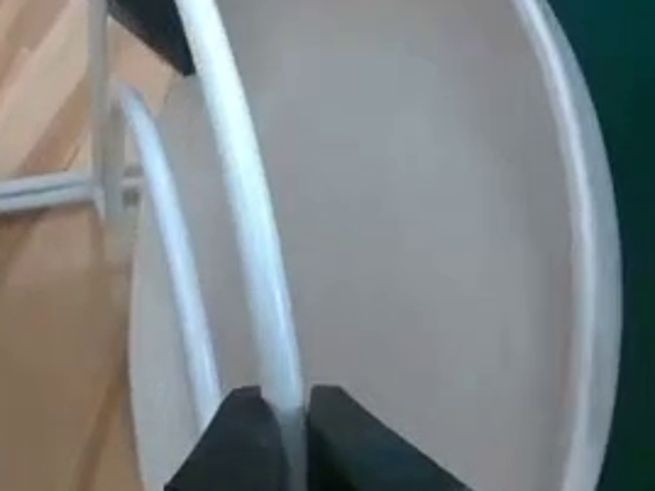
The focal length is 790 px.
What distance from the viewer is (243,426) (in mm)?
90

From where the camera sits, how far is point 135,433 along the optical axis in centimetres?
26.3

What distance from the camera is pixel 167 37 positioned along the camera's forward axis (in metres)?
0.221

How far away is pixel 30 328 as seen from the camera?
11.05 inches

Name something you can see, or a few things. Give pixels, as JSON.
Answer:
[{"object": "rack", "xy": [257, 257]}]

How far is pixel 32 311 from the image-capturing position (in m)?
0.285

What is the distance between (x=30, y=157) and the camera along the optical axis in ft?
1.091

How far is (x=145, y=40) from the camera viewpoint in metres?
0.226

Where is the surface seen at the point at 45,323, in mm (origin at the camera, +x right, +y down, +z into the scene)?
(-105, 29, 283)

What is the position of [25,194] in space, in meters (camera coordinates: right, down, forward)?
(-0.125, -0.021, 0.318)

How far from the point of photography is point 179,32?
0.222 metres
